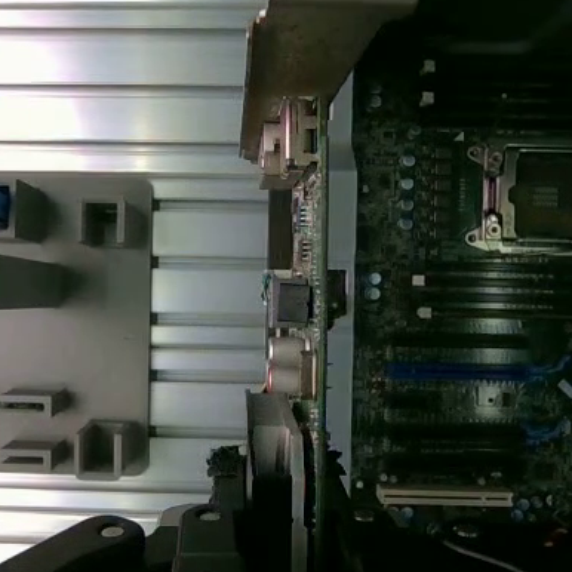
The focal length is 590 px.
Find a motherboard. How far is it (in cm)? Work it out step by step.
Location: (535, 375)
Edges: (535, 58), (535, 520)
Apparent size = 520 - 58 = 462 px
True size: about 30.6 cm
Distance from the camera = focal length * true size / apparent size = 590 * 30.6 / 462 = 39.1 cm
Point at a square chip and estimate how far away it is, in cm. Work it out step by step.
Location: (549, 194)
Edges: (547, 153), (547, 239)
Apparent size = 239 - 153 = 86 px
True size: about 5.6 cm
Distance from the camera = focal length * true size / apparent size = 590 * 5.6 / 86 = 38.4 cm
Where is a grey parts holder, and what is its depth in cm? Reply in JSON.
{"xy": [42, 323], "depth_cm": 40.7}
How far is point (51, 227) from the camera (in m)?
0.405
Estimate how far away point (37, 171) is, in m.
0.408
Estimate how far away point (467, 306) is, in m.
0.383
